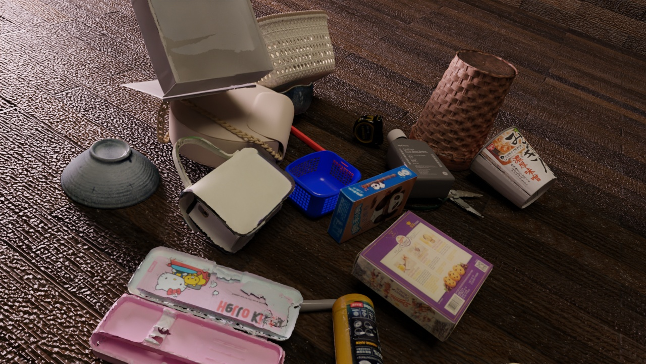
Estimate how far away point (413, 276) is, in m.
0.615
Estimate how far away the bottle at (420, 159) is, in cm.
87.3
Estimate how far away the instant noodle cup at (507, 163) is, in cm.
89.8
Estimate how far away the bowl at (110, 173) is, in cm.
68.3
